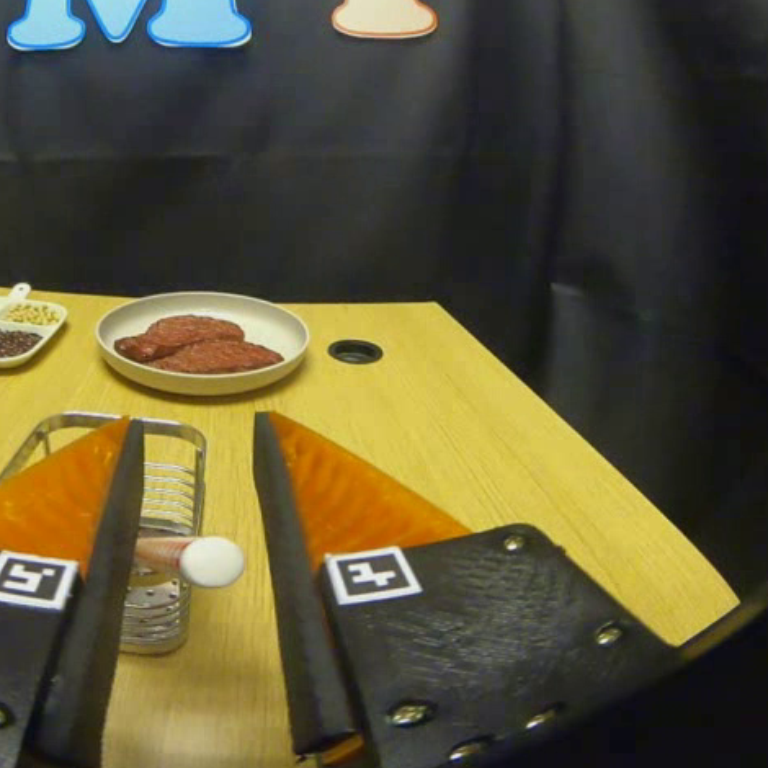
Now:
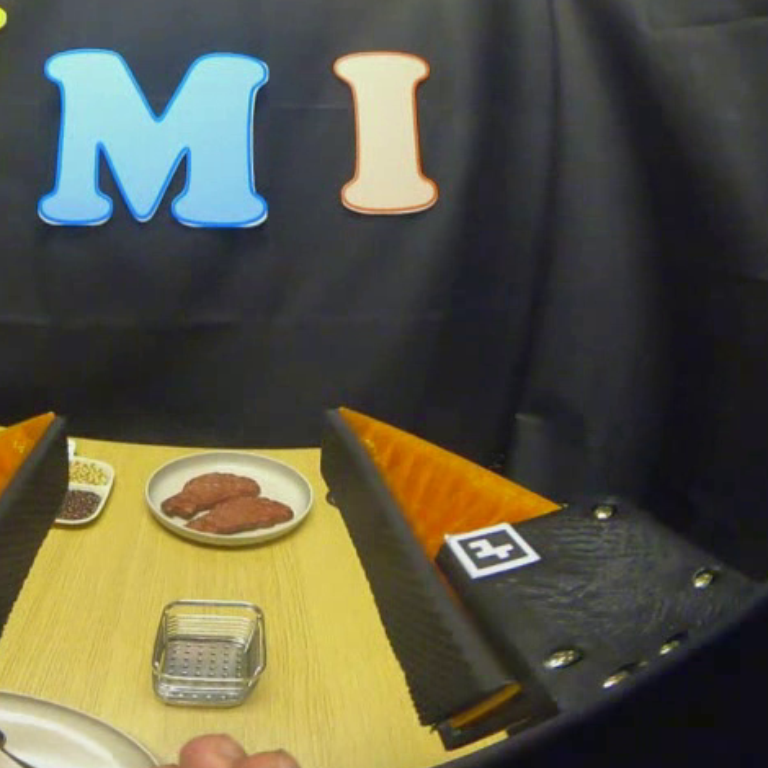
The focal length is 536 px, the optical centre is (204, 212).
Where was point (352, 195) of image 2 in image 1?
[342, 19]
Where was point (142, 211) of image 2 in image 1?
[116, 32]
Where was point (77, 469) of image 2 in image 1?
[24, 312]
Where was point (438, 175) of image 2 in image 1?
[436, 4]
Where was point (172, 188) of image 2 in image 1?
[147, 9]
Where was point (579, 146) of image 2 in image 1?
out of view
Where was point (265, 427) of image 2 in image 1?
[260, 286]
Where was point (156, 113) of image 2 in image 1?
out of view
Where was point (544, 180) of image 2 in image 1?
[552, 20]
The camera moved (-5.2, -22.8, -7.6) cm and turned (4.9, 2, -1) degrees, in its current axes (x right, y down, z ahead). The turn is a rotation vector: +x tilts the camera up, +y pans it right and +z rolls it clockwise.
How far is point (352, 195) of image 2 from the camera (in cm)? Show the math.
In image 1: (342, 19)
Lens distortion: too large to triangulate
Estimated depth: about 84.9 cm
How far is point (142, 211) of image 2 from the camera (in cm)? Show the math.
In image 1: (116, 32)
Lens distortion: too large to triangulate
Estimated depth: about 82.2 cm
